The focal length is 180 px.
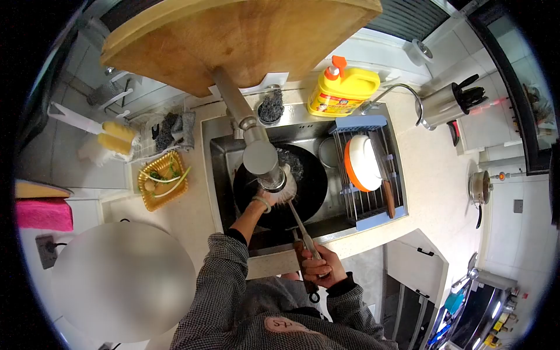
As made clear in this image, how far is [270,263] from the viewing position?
511 millimetres

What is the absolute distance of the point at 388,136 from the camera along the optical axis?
586mm

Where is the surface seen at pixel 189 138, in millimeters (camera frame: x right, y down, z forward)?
(-274, -125, 426)

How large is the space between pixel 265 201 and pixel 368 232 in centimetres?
36.5

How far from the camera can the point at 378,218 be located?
55.4 cm

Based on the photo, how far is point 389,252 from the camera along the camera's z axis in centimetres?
123.9

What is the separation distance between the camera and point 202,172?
49.0 cm

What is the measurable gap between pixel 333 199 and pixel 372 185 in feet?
1.242

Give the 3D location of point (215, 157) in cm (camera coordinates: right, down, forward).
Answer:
(-22.2, -7.9, 50.3)

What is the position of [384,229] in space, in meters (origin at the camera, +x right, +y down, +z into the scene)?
(0.345, 0.163, 0.574)

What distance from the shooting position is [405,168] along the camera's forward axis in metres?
0.579

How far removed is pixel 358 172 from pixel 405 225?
1.011 feet

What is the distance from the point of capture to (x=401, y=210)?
0.575 metres

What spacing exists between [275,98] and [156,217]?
1.795 ft

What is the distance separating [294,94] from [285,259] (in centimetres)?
52.0

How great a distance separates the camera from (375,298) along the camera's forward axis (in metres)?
1.503

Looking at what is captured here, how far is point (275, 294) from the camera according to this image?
56.8 cm
